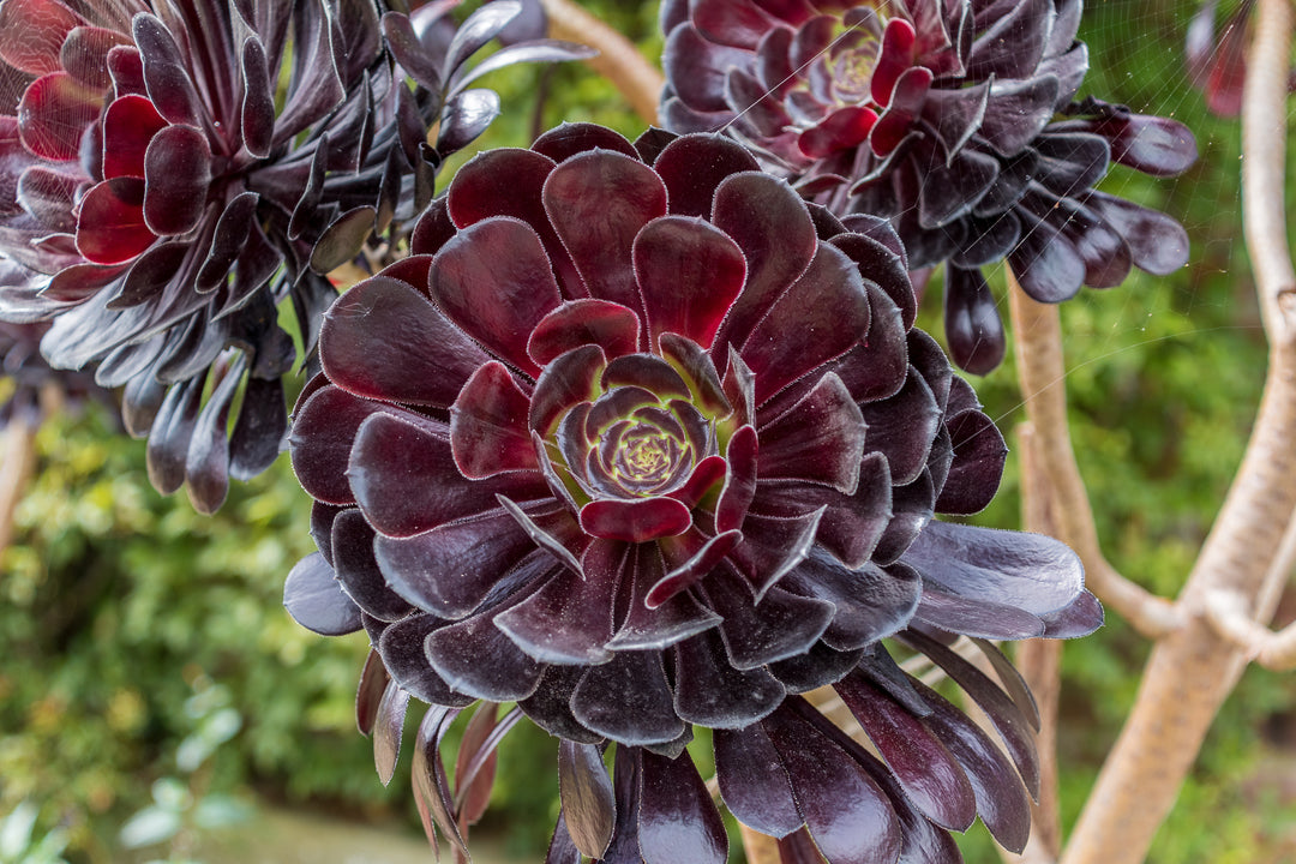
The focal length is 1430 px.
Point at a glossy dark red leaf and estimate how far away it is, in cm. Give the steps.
Pixel: (395, 346)
Edge pixels: (324, 319), (471, 375)
Apparent size = √((471 - 324)² + (375 - 319)²) = 157 px
Real size ≈ 3.7 cm
Distance = focal length × real size / apparent size = 1430 × 3.7 / 157 = 33.7 cm
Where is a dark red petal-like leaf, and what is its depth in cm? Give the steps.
Pixel: (423, 478)
Edge pixels: (351, 462), (547, 496)
Apparent size = √((547 - 351)² + (496 - 462)²) = 199 px
Real size ≈ 4.7 cm
Distance = focal length × real size / apparent size = 1430 × 4.7 / 199 = 33.8 cm
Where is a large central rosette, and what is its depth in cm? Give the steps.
Pixel: (643, 450)
Edge pixels: (300, 411), (1071, 559)
Apparent size = √((1071 - 300)² + (559 - 411)²) = 785 px
Real size ≈ 18.3 cm
Distance = focal length × real size / apparent size = 1430 × 18.3 / 785 = 33.3 cm
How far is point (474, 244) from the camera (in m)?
0.331
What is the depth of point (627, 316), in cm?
34.2
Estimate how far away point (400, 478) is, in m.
0.330
